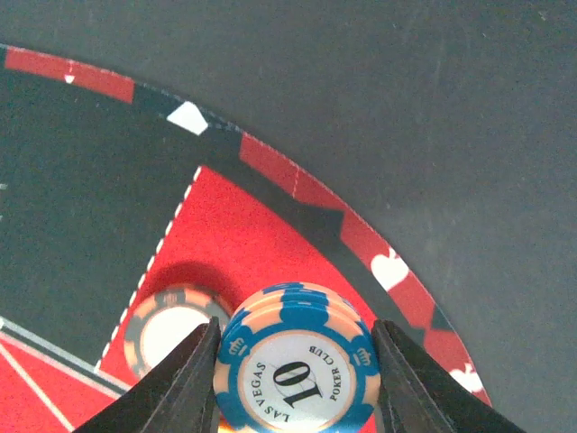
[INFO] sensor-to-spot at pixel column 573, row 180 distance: 142 mm
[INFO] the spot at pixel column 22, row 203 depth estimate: 126 mm
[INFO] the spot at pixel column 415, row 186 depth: 137 mm
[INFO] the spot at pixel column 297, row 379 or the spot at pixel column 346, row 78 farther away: the spot at pixel column 346, row 78
